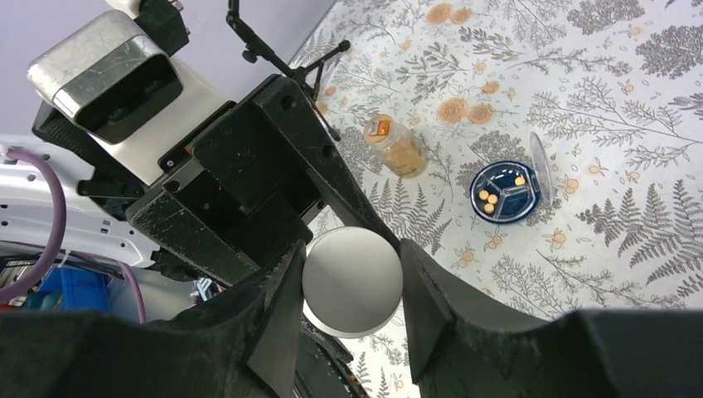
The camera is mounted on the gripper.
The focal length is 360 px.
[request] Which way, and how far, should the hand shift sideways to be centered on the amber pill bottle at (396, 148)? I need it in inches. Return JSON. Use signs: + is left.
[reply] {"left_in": -1.9}
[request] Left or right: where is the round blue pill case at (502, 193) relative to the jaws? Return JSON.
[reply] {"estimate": "right"}
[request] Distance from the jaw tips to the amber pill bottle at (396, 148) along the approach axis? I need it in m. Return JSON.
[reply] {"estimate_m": 0.235}
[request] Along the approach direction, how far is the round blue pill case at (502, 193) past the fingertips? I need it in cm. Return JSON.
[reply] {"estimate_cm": 18.1}
